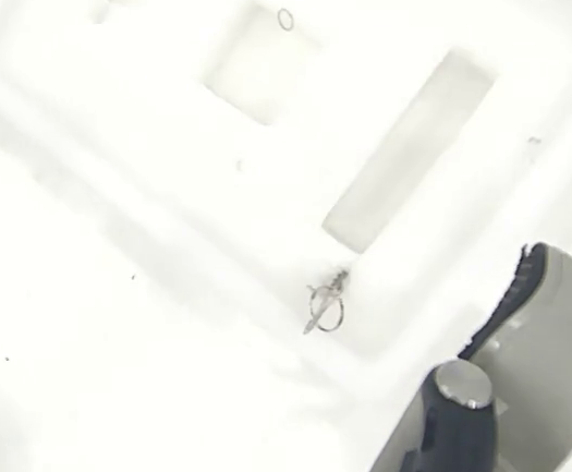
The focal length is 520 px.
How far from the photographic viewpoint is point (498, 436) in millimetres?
84

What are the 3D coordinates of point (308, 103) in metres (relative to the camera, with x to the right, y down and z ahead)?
(0.010, -0.063, 0.251)

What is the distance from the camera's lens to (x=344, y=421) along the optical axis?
28.4cm

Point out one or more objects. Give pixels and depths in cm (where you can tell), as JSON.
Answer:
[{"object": "foam tray", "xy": [196, 205], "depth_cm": 25.6}, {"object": "small ring", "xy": [289, 21]}, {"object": "key", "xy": [329, 302], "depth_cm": 24.5}]

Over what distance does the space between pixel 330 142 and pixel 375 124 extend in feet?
0.071

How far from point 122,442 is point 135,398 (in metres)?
0.030

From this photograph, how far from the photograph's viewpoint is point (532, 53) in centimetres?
22.9

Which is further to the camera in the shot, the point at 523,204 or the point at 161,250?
the point at 161,250

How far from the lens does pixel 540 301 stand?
0.092 meters

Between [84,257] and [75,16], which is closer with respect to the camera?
[75,16]

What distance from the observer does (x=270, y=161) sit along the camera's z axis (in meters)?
0.254

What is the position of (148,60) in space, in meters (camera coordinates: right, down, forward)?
(-0.072, -0.092, 0.263)

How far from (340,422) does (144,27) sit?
234 mm

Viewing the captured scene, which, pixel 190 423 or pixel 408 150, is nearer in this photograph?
pixel 408 150

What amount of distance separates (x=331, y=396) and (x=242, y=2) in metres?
0.209

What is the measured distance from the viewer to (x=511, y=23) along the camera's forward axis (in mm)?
230

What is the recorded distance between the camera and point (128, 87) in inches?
10.39

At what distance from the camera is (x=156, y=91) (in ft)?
0.860
